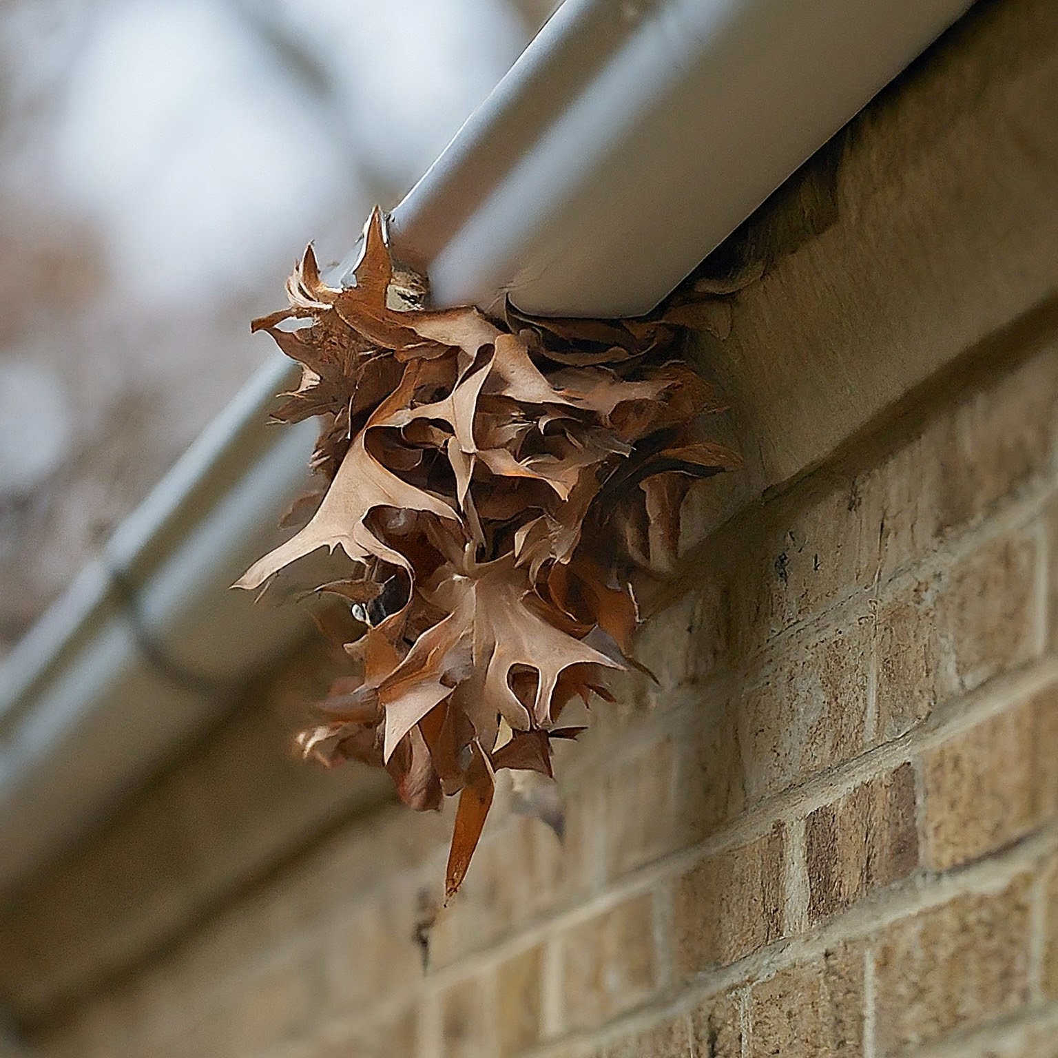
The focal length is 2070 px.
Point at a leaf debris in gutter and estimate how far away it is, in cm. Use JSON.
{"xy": [481, 516], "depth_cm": 98.7}
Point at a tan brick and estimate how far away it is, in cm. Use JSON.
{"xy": [806, 708], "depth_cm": 97.7}
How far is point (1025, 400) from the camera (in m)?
0.89
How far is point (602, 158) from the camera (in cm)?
90.8
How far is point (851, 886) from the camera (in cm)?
92.1
